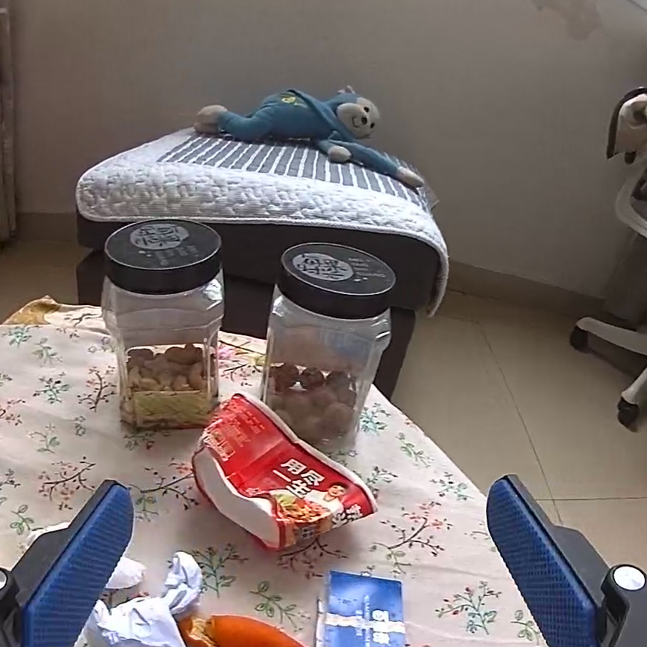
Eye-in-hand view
What's the actual width across the torn red wrapper (centimetres)? A rough figure will do. Answer in a sentence. -> The torn red wrapper is approximately 12 centimetres in width.
Tell me the distance from the viewpoint to the torn red wrapper. Report lengths in centimetres. A rough figure will do. Answer in a sentence. -> Relative to the camera, the torn red wrapper sits at a depth of 33 centimetres.
